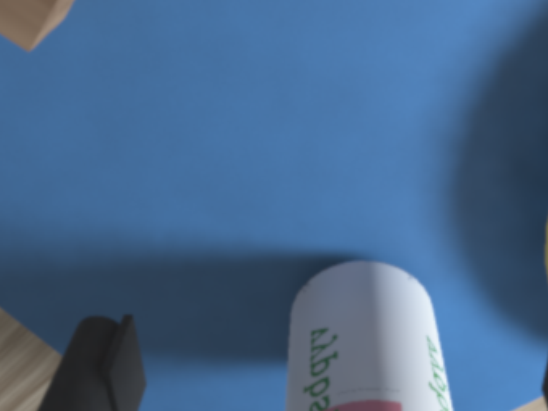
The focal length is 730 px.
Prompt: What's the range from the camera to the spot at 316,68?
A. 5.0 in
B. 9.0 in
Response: B

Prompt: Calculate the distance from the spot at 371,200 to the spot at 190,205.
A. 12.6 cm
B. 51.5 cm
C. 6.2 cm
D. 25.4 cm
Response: C

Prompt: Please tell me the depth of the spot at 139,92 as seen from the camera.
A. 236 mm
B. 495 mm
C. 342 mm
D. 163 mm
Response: A

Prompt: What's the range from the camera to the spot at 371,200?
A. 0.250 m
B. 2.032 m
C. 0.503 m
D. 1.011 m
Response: A

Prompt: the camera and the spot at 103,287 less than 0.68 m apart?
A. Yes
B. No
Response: A

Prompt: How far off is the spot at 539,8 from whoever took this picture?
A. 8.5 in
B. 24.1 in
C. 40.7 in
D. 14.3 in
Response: A

